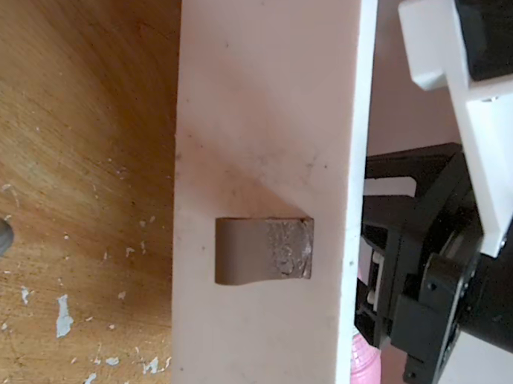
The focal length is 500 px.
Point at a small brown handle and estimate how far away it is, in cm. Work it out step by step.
Pixel: (263, 249)
Edges: (215, 251), (312, 251)
Apparent size = 312 − 215 = 97 px
True size ≈ 3.1 cm
Distance from the camera = focal length × true size / apparent size = 500 × 3.1 / 97 = 16.0 cm
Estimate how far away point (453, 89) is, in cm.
15.2
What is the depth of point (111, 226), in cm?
26.3
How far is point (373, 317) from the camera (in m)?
0.210
